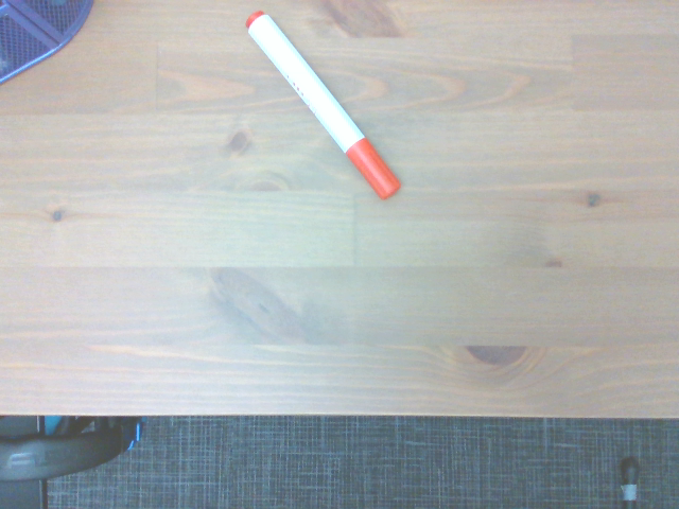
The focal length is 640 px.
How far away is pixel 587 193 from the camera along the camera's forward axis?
0.383m

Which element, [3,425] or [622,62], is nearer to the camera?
[622,62]

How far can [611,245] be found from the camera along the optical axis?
381mm

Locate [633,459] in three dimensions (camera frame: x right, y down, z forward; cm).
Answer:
(48.6, 34.9, 107.7)

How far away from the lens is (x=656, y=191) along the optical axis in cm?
38.3

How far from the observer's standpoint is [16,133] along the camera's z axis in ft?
1.274

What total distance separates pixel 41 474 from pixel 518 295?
353 mm

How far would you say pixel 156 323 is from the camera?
38.1 centimetres

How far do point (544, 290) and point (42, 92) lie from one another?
12.63 inches

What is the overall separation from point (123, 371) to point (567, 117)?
0.992 ft

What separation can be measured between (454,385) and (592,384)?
0.079m

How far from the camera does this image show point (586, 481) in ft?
3.556

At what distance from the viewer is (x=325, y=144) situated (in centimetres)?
38.7

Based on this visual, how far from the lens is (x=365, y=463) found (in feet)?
3.536

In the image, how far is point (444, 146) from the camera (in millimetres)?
386

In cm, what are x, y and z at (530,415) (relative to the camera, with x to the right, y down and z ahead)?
(11.0, 9.6, 37.4)

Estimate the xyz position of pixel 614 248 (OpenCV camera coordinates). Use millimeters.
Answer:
(161, 0, 381)

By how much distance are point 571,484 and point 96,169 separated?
979 mm

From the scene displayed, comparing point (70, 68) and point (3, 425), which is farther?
point (3, 425)

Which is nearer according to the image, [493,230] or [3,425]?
[493,230]

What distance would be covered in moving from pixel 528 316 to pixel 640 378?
0.072m
